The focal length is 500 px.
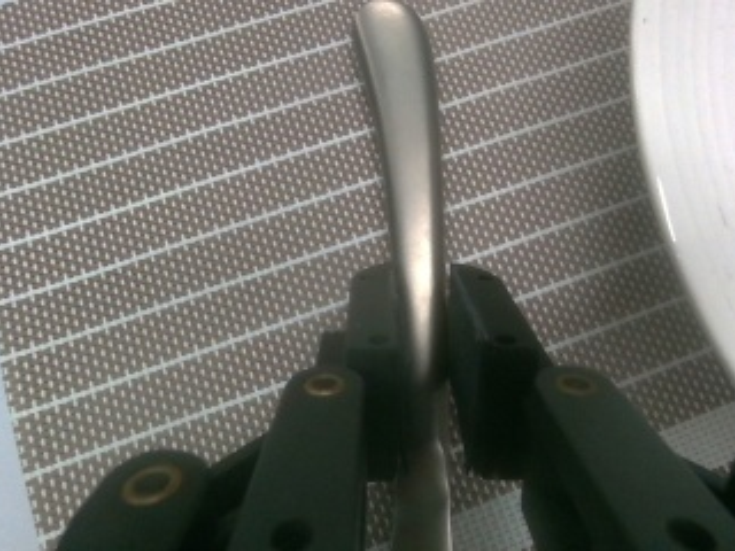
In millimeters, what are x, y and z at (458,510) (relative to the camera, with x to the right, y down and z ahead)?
(17, 43, 90)

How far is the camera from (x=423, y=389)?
0.090 m

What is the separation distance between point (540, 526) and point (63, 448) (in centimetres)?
9.6

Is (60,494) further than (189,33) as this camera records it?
No

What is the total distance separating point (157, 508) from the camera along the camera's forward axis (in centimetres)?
5.3

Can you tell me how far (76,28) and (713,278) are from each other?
0.491 feet

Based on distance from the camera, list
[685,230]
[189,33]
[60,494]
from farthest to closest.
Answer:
[189,33], [60,494], [685,230]

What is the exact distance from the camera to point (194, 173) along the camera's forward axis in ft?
0.386

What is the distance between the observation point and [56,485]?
104 millimetres

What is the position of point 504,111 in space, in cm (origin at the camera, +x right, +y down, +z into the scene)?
(3.3, -4.0, 12.1)

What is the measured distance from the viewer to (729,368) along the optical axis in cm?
7.6

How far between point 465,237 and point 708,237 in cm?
4.5

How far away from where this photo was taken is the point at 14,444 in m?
0.105

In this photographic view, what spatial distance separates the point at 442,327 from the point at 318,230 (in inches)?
1.55

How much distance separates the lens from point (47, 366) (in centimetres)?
10.9

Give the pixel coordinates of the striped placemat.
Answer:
(173,230)

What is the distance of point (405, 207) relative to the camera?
4.13 inches

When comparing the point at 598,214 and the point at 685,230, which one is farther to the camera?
the point at 598,214
